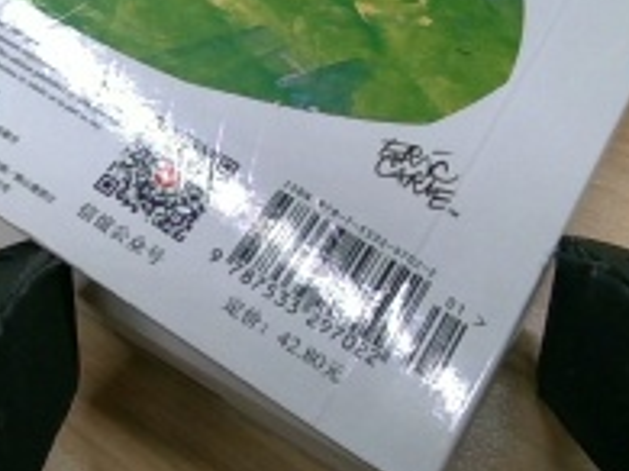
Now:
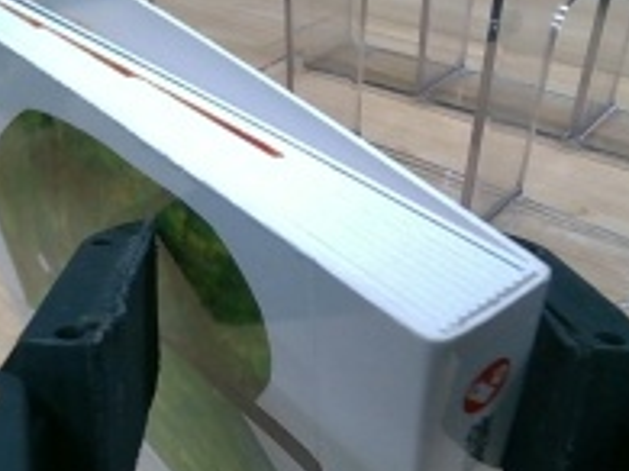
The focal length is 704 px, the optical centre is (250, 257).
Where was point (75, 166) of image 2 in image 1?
out of view
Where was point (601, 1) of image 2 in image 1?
out of view
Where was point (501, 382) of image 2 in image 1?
on the gripper
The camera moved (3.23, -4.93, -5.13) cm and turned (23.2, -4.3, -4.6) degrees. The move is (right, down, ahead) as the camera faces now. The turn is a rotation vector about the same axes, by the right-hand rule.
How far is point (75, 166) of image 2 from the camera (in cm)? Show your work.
In image 1: out of view, so can't triangulate
Depth by eye ≈ 12.8 cm
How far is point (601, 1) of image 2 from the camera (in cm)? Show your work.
In image 1: out of view, so can't triangulate
Depth by eye ≈ 27.6 cm
